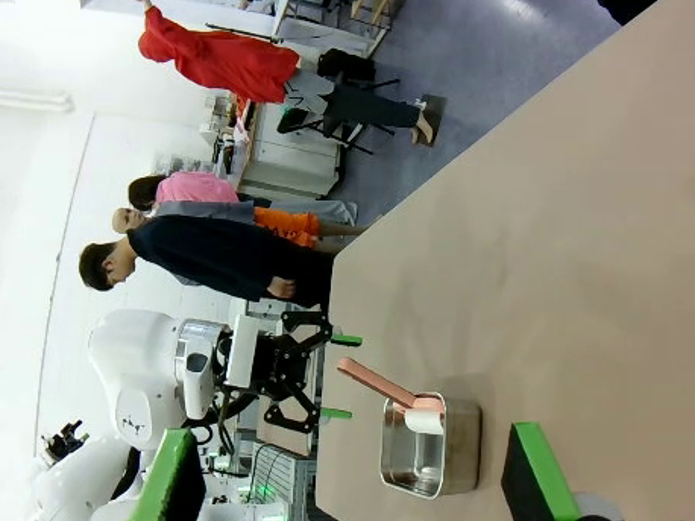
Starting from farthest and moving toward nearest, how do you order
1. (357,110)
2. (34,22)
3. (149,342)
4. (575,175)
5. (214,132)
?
(214,132)
(34,22)
(357,110)
(149,342)
(575,175)

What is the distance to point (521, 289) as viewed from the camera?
59.9cm

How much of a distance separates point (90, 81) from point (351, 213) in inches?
101.02

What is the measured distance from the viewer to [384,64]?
392.4 centimetres

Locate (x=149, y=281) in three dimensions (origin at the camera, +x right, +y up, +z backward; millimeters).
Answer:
(-1661, -163, -4430)

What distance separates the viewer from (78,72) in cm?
413.2

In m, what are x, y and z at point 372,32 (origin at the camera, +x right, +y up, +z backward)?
(0.191, 1.825, -4.168)

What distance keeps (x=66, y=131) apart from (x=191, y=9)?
1.650 meters

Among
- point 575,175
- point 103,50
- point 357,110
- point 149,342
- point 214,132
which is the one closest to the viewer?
point 575,175

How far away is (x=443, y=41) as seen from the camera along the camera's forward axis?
297.4cm

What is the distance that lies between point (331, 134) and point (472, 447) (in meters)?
3.420

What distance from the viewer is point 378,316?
3.233 ft

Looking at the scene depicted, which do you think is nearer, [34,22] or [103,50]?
[34,22]

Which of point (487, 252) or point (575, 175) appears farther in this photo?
point (487, 252)

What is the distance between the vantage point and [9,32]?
3581 mm

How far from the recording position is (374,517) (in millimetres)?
850

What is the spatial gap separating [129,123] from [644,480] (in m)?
5.012

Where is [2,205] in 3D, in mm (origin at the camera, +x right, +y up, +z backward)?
(-2939, 509, -4058)

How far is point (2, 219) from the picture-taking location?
159.22 inches

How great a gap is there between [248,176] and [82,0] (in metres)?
1.913

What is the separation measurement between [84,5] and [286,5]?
5.115ft

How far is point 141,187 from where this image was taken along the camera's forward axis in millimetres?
3706

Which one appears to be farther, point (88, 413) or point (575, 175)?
point (88, 413)
